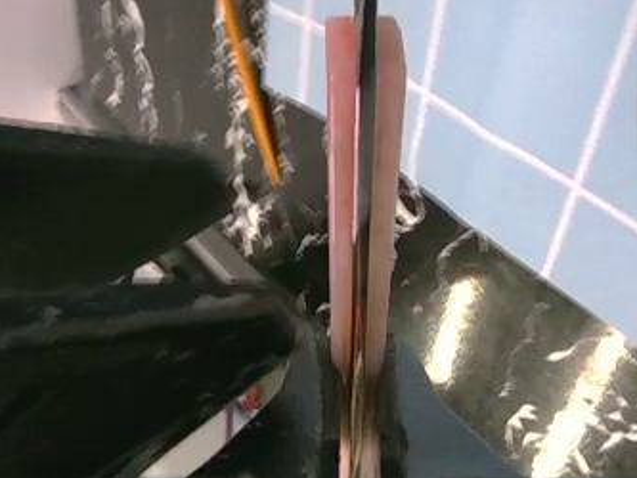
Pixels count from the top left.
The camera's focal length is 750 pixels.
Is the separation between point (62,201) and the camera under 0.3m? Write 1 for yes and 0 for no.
1
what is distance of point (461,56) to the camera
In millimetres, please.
300mm
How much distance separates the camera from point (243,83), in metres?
0.436m
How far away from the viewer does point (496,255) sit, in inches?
12.9in
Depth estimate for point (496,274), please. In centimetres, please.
33.3cm
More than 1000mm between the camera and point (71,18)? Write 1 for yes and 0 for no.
0
